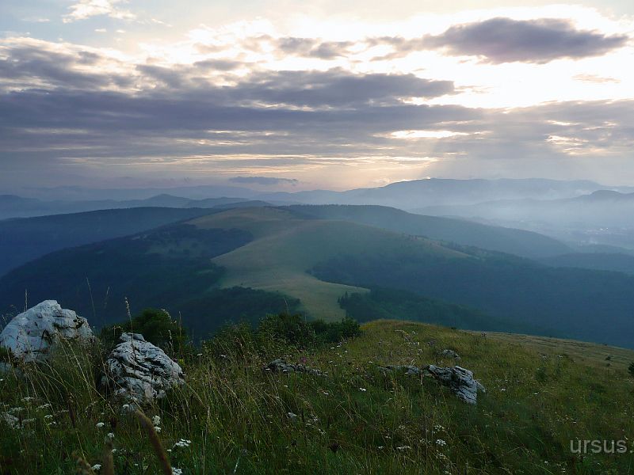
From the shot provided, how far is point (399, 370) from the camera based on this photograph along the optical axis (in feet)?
35.7

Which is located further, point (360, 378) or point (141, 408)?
point (360, 378)

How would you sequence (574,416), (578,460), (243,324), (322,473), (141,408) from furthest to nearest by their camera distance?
(243,324)
(574,416)
(578,460)
(141,408)
(322,473)

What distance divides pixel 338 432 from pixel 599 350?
49381 millimetres

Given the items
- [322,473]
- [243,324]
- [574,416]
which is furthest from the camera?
[243,324]

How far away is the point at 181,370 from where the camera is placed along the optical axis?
8336 millimetres

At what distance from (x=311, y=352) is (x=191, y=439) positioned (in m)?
8.85

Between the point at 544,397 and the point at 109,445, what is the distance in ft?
51.0

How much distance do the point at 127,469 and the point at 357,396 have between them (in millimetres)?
5031

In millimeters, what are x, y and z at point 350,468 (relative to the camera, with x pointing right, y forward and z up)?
(377, 4478, -2598)

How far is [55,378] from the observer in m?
6.48

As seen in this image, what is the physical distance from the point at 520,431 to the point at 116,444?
8566mm

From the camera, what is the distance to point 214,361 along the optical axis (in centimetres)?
971

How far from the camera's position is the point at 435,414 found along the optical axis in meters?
7.28

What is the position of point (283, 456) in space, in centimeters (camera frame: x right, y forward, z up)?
(-40, 477, -263)

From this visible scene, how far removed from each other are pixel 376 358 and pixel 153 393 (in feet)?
26.2

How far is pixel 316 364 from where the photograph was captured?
1040 centimetres

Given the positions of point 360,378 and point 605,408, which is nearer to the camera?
point 360,378

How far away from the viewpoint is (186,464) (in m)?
4.38

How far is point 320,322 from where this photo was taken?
112 ft

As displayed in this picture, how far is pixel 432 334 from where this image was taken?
27658 mm

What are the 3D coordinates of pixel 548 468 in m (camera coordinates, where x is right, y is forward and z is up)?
(4.05, 7.01, -4.07)

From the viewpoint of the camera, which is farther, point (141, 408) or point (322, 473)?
point (141, 408)
